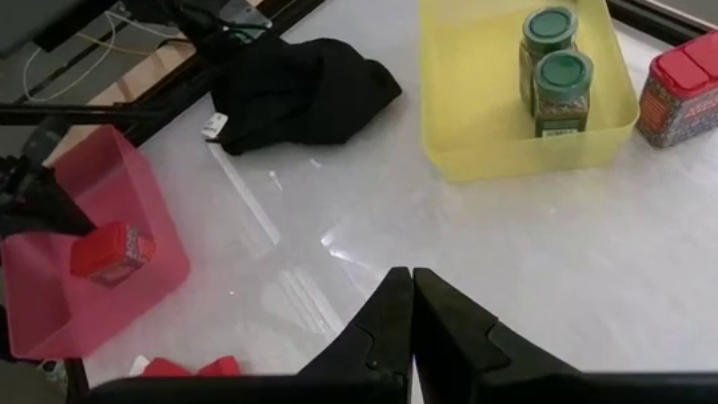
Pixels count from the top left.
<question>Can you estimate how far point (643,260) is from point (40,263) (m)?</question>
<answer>around 0.689 metres</answer>
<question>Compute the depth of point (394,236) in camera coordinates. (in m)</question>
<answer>around 0.446 metres</answer>
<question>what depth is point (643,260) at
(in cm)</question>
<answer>around 35.7 centimetres</answer>
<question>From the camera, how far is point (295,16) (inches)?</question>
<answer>around 26.2 inches</answer>
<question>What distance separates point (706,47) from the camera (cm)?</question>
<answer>around 33.9 centimetres</answer>
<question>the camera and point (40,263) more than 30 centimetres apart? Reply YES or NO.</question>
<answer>YES</answer>
